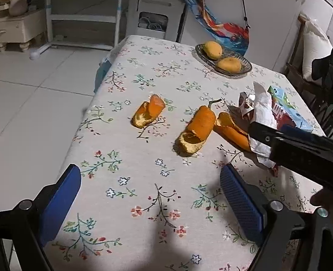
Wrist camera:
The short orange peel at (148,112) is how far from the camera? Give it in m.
~0.230 m
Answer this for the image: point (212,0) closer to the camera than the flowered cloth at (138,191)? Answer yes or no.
no
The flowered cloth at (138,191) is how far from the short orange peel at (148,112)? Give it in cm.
~10.0 cm
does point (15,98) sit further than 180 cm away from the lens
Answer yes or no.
no
